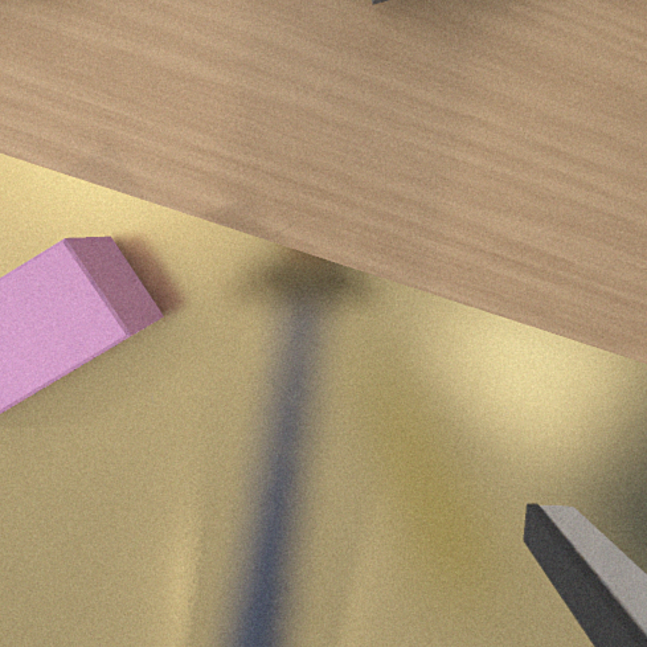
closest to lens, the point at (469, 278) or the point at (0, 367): the point at (0, 367)
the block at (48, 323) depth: 17.7cm
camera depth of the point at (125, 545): 23.9cm
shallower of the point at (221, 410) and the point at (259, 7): the point at (259, 7)
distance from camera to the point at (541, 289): 21.7cm
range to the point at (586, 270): 21.6cm
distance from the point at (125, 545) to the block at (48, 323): 12.2cm
